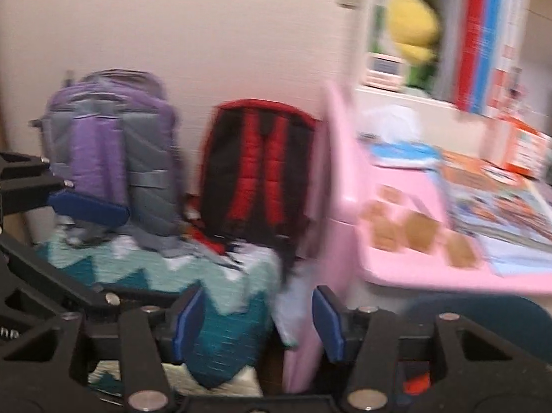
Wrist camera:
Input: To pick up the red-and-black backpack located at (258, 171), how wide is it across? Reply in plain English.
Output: For the red-and-black backpack located at (258, 171), the width is 0.260 metres.
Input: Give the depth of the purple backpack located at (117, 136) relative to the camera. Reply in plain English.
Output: The distance from the camera to the purple backpack located at (117, 136) is 0.720 metres.
